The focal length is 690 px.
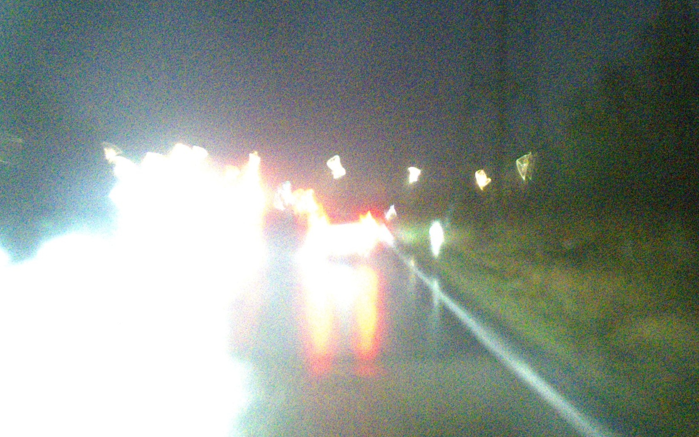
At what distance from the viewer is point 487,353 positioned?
24.7 feet

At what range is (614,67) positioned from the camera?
4811 cm

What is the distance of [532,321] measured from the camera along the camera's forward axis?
30.9 feet

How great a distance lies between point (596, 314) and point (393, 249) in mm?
7797

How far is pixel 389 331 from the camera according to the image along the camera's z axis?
852 cm

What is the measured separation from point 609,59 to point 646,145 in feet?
105

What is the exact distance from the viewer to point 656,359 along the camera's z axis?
7.24 metres

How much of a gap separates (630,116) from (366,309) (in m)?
9.21

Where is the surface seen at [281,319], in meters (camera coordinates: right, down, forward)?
(-0.95, 1.33, 9.60)

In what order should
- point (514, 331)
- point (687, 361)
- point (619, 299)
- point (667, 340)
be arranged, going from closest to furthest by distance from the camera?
point (687, 361), point (667, 340), point (514, 331), point (619, 299)

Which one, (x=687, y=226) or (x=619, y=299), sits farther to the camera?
(x=687, y=226)

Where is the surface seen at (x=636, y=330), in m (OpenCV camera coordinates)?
(3.76, 1.39, 8.92)

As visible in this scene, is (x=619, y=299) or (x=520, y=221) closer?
(x=619, y=299)

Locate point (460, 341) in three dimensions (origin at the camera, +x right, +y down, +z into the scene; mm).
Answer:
(1240, 1302, 7670)

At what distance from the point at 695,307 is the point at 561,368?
530 centimetres

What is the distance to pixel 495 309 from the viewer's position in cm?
1063

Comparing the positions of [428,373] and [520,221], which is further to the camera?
[520,221]

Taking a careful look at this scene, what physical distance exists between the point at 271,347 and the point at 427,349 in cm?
169

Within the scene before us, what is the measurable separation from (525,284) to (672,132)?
7.78 metres

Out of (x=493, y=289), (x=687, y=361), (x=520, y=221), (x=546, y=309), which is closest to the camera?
(x=687, y=361)

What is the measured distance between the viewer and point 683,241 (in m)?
15.1

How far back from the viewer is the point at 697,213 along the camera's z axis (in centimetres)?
1575

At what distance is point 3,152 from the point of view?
32649 mm
